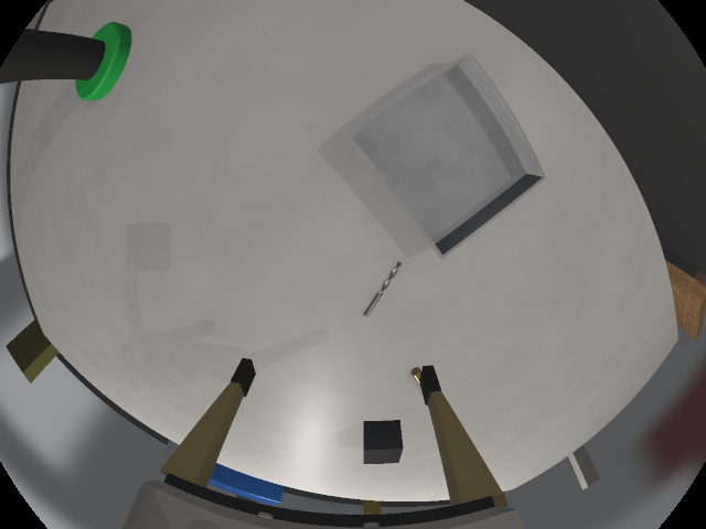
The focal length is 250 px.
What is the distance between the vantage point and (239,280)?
0.675 ft

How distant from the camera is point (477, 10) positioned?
10.5 centimetres

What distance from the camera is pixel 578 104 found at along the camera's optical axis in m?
0.13

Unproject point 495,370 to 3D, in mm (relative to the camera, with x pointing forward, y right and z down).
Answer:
(249, 171, 127)

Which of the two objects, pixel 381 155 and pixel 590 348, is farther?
pixel 590 348

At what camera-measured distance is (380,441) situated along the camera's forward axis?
259 mm

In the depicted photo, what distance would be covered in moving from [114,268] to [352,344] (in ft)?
0.98

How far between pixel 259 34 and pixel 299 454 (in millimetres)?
559

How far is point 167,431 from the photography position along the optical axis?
38.8 cm

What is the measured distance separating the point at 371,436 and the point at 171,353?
0.921 feet

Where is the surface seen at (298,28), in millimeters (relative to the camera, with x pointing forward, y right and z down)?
(121, -39, -171)

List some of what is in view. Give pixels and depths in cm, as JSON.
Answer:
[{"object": "tray", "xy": [450, 153], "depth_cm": 15.6}, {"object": "block", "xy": [382, 442], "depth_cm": 25.8}]

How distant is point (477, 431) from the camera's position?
314 mm

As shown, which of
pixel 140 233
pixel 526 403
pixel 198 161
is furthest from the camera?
pixel 526 403

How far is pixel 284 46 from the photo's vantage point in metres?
0.13

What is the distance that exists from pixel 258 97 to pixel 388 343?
9.29 inches

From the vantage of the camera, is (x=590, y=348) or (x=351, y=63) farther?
(x=590, y=348)

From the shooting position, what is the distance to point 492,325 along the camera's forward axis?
22.0cm
